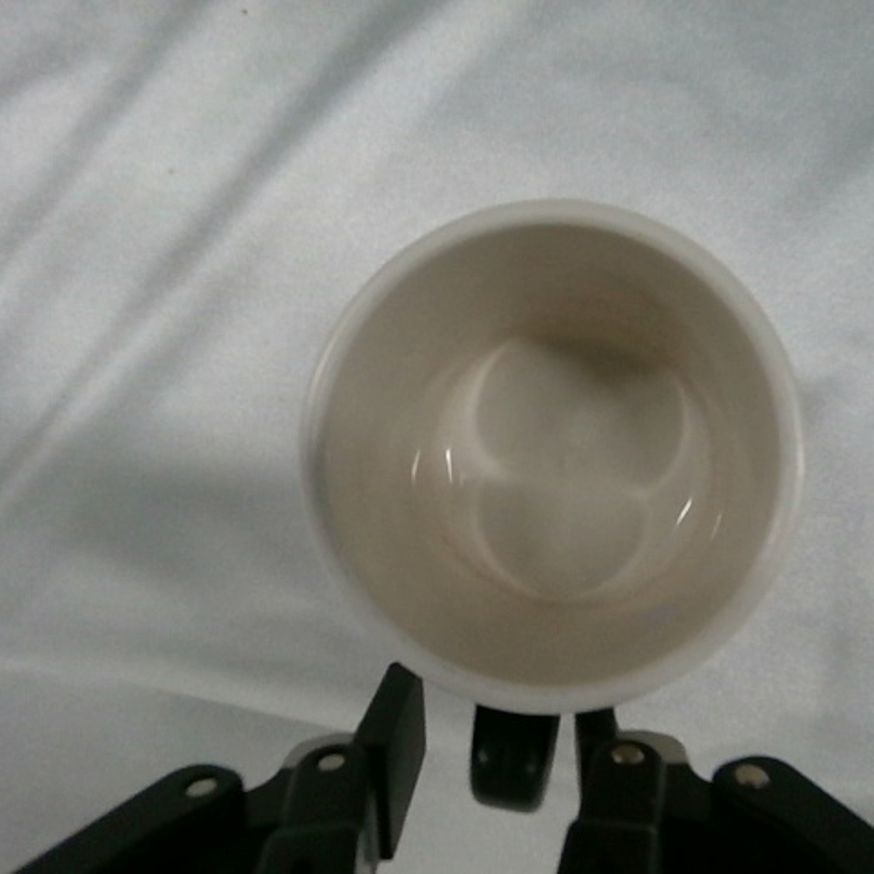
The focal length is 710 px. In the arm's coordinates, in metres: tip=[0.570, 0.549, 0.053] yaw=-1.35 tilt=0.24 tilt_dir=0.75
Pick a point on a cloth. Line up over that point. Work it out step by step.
Cloth: at (188, 173)
Going straight down, the gripper lands at: (497, 696)
Offset right in the image ≈ -0.114 m
Offset up in the image ≈ 0.158 m
Image right, in the arm's axes = (cos(yaw), sin(yaw)) = (cos(-1.35), sin(-1.35)) = (0.219, -0.976)
Image up, in the arm's axes = (-sin(yaw), cos(yaw)) = (0.976, 0.219)
Move = offset right · image right + offset up · image up = -0.114 · (0.219, -0.976) + 0.158 · (0.976, 0.219) = (0.129, 0.146) m
Target = tip + move = (0.570, 0.549) + (0.129, 0.146) = (0.699, 0.695) m
Distance to move = √(0.129² + 0.146²) = 0.195 m
Lined up before the move (within 0.02 m)? 0.195 ≥ 0.02, so no
